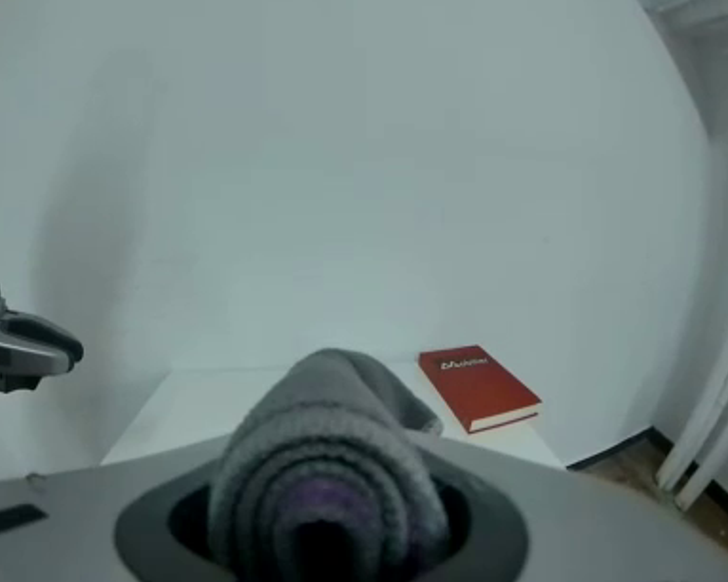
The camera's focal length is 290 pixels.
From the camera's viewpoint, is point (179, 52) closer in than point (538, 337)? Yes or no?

yes

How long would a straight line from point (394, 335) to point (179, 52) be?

around 843 mm

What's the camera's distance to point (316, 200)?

around 597 mm

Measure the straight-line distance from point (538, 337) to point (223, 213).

around 909 mm

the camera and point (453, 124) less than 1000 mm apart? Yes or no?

yes

